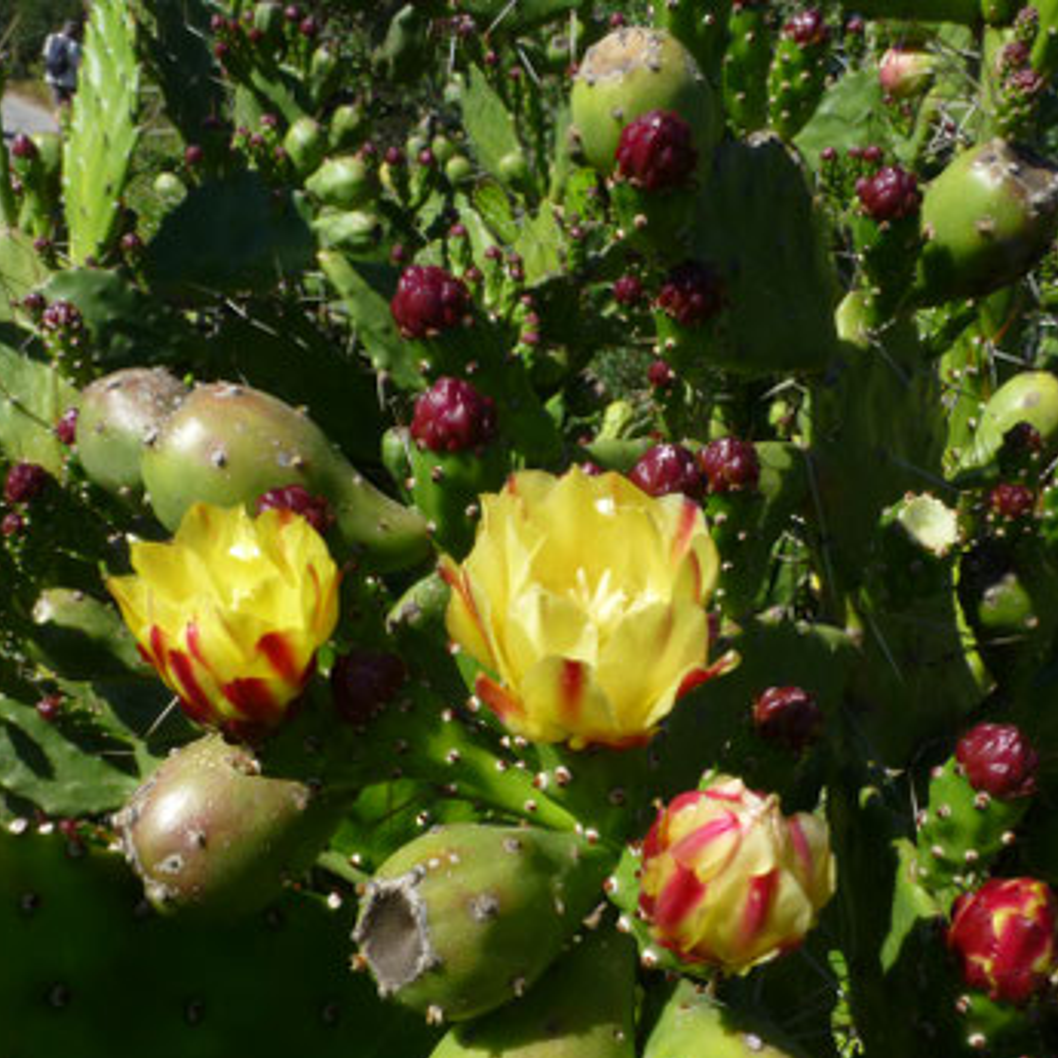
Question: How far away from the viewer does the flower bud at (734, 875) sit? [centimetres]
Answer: 34.6 cm

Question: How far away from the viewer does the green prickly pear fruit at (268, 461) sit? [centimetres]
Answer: 42.2 cm

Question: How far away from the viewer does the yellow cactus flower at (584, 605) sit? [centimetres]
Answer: 35.5 cm

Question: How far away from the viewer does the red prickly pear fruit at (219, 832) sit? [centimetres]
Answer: 39.8 cm

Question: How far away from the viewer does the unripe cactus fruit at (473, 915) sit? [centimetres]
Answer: 37.1 cm

